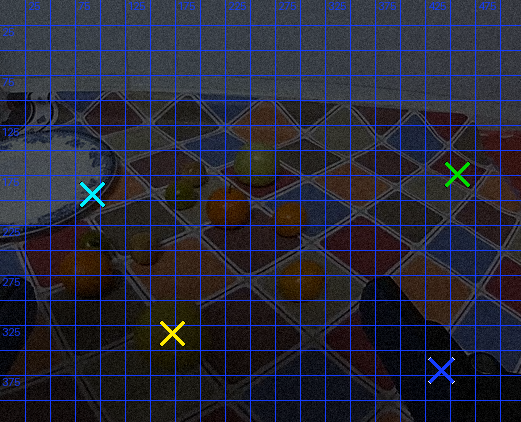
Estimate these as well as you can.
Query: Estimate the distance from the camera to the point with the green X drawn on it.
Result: 19.3 inches.
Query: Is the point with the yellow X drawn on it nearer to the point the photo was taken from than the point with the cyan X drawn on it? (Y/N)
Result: Y.
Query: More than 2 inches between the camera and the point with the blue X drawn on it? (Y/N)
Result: Y.
